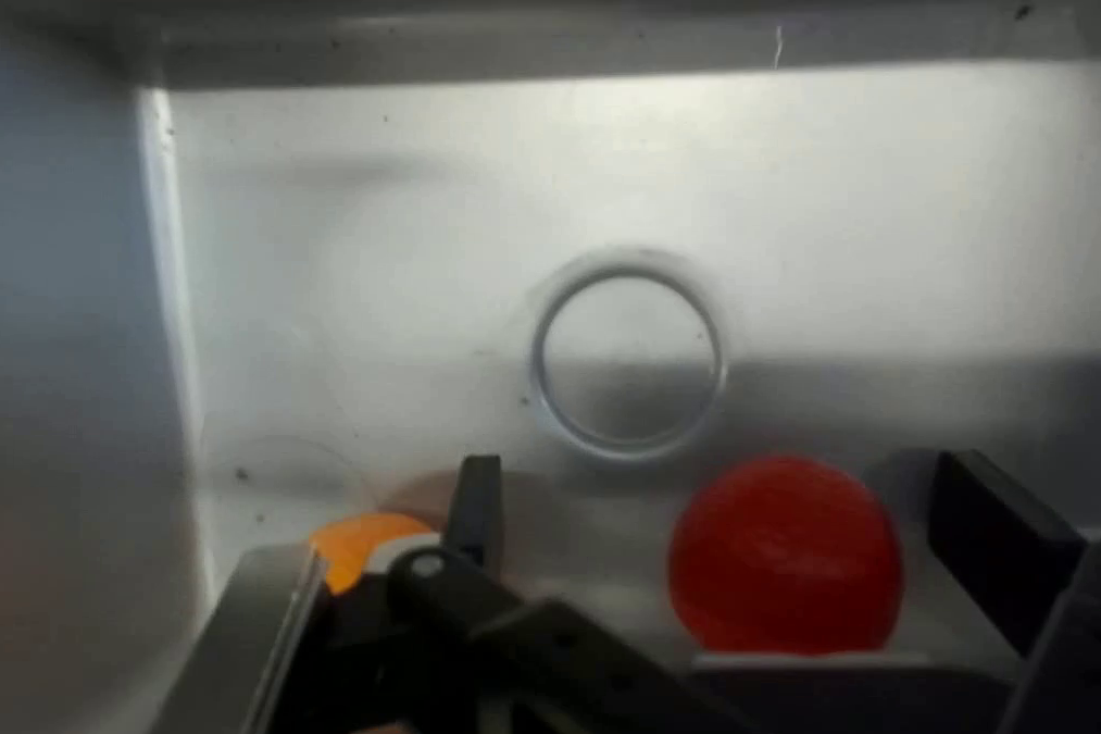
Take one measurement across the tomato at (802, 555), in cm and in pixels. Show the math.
True size: about 4.4 cm
Endpoints: (668, 555), (901, 555)
Apparent size = 901 - 668 = 233 px
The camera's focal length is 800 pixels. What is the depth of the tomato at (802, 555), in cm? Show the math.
Depth = focal length * true size / apparent size = 800 * 4.4 / 233 = 15.1 cm
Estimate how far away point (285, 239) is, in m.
0.183
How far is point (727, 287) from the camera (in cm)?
16.9
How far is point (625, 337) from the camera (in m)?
0.175
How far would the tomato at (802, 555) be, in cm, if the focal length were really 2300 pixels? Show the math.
Depth = focal length * true size / apparent size = 2300 * 4.4 / 233 = 43.4 cm
